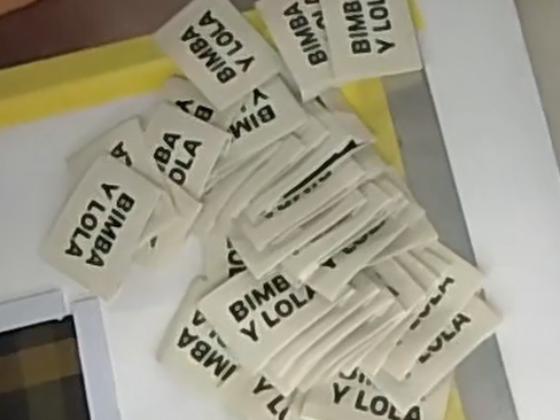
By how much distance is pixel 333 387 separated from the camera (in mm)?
294

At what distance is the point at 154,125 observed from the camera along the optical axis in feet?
1.06

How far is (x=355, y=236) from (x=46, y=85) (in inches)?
5.64

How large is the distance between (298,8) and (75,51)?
0.09 meters

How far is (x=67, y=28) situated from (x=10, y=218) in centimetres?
8.2

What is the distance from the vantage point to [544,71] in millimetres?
332

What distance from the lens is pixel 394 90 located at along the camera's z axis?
322 millimetres

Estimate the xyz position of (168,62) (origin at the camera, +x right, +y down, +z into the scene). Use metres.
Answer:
(-0.044, -0.059, 0.337)

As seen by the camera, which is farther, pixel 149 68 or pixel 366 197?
pixel 149 68

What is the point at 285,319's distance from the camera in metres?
0.29

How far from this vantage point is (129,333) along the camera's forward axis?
320mm

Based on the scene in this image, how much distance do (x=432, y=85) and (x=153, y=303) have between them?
0.14 m

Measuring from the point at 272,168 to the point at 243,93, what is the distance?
0.111ft

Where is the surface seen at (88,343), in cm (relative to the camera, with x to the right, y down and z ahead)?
(-7.2, 5.1, 32.0)

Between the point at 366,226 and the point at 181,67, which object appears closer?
the point at 366,226

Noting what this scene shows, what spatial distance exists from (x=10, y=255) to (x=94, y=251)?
0.120 feet

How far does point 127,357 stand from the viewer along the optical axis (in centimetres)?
31.8

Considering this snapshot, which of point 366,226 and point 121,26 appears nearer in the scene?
point 366,226

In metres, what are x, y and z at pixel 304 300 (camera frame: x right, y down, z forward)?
(0.009, 0.032, 0.298)

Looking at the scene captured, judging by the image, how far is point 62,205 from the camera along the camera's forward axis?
13.04 inches

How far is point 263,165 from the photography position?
1.026 ft
